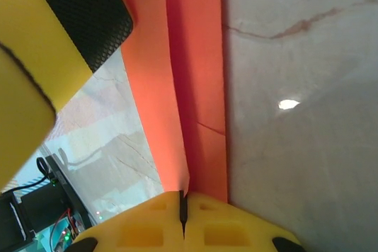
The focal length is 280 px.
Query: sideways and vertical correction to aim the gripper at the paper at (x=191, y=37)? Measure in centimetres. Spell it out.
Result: Right: zero centimetres, up: six centimetres.
